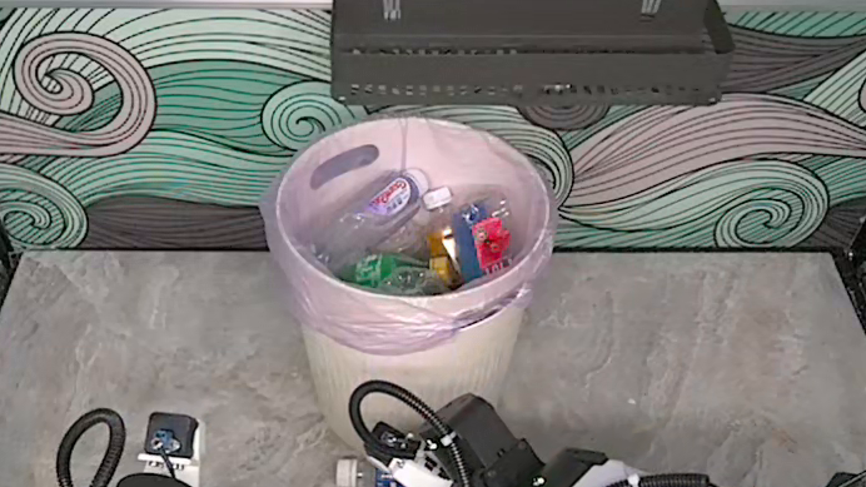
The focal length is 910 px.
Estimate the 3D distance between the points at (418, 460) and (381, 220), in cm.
26.4
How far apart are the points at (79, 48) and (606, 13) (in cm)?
59.1
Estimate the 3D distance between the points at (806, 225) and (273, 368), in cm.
75.4
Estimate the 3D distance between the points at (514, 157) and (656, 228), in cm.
40.8
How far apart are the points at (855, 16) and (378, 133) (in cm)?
55.4
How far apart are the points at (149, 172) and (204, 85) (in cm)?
15.1
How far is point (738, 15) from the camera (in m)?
1.018
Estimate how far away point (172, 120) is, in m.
1.117
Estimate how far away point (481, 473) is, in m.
0.723
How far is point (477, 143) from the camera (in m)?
0.939
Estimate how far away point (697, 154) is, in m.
1.165
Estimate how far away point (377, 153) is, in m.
0.971
